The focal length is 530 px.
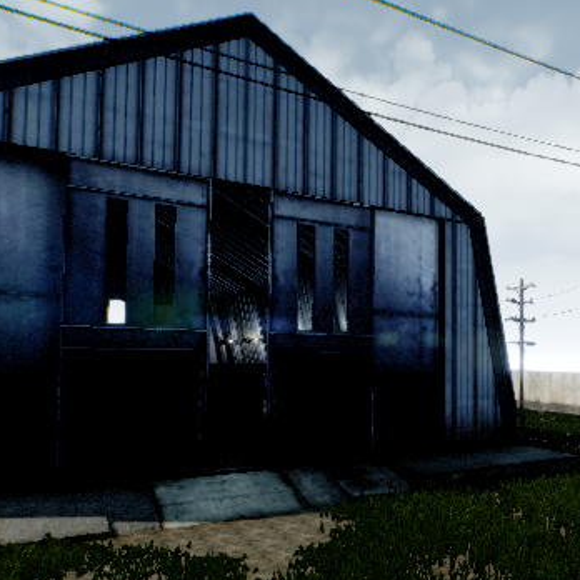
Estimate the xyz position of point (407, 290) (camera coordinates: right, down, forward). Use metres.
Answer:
(5.24, 0.08, 23.06)

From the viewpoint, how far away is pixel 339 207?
22.0 meters

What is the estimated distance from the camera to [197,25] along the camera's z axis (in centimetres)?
2017

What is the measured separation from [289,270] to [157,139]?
6478 mm

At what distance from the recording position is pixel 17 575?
10.9 metres

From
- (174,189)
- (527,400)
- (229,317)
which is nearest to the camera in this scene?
(174,189)

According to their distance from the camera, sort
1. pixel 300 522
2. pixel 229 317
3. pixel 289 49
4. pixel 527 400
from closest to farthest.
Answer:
pixel 300 522, pixel 289 49, pixel 527 400, pixel 229 317

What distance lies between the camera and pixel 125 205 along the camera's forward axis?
4565 cm

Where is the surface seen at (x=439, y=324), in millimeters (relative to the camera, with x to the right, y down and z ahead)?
(6779, 1565, 23369)

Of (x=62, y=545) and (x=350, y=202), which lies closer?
(x=62, y=545)

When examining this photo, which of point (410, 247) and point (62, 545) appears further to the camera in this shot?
point (410, 247)

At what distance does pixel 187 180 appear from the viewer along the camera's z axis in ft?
64.3

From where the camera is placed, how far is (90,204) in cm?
1824

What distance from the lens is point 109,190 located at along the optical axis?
18.5m

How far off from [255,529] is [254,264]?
108 feet

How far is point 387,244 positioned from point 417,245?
5.25ft

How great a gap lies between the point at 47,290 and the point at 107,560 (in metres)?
9.14

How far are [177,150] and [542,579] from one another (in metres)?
17.1

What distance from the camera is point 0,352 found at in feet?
56.7

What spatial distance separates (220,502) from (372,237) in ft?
39.6

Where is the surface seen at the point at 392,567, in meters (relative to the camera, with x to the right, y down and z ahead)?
(2.30, 6.18, 11.23)

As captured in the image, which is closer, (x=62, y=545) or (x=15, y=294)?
(x=62, y=545)

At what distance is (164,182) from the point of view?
19.3 m
